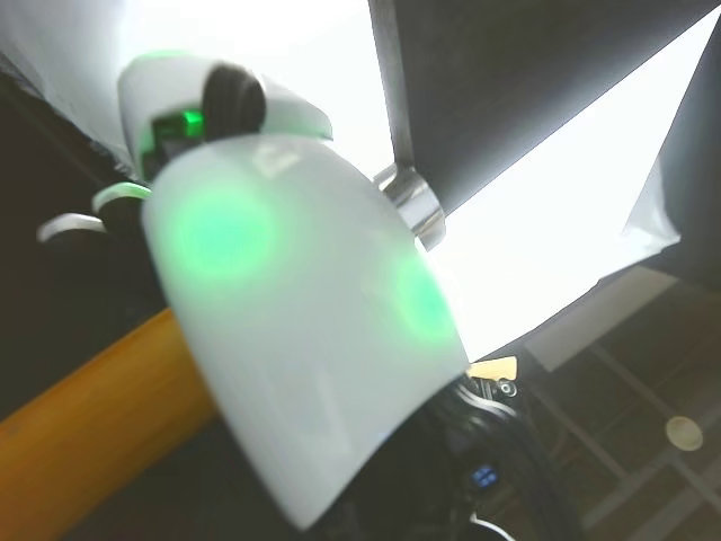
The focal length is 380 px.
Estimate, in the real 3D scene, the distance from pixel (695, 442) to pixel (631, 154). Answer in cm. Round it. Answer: Approx. 200 cm.
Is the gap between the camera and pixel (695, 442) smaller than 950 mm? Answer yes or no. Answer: No.
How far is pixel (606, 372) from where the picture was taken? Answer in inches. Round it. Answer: Approx. 79 in.
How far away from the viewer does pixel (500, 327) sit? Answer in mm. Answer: Approx. 704 mm.
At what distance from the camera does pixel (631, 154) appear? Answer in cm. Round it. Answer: Approx. 49 cm.
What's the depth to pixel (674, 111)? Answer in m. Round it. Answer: Approx. 0.46 m.
